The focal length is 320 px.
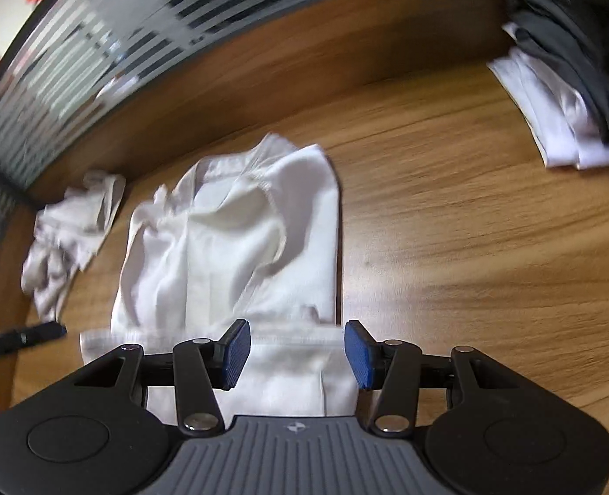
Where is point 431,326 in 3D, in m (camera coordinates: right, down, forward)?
(0.091, 0.056, 0.215)

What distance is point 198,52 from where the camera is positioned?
345mm

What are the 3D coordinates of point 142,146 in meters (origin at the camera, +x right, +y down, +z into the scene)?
(-0.265, -0.166, 0.469)

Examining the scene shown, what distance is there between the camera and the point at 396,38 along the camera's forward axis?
332mm

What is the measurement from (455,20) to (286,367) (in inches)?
16.83

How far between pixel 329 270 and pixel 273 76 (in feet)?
0.918

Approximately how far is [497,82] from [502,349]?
0.284 m

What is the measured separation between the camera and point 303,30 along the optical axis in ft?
1.073

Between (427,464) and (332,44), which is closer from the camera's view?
(427,464)

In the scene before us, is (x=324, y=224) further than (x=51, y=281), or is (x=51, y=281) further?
(x=51, y=281)

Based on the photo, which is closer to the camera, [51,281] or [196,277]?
[196,277]

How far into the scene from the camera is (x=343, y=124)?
0.346 meters

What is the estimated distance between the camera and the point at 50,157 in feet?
1.556

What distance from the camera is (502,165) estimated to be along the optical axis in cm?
24.1

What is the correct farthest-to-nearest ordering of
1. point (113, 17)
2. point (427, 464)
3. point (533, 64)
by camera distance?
point (113, 17)
point (533, 64)
point (427, 464)

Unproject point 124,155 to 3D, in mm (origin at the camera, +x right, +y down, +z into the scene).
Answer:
(-308, -159, 482)

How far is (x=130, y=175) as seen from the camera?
52.2cm

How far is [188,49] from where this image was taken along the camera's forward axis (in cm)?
34.1

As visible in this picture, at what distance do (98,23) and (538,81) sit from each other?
524 millimetres

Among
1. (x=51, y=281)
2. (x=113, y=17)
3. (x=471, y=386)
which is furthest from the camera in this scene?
(x=51, y=281)

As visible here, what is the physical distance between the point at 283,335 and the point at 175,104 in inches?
14.25

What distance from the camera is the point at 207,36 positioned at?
0.329 metres

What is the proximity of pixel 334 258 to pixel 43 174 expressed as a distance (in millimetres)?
638
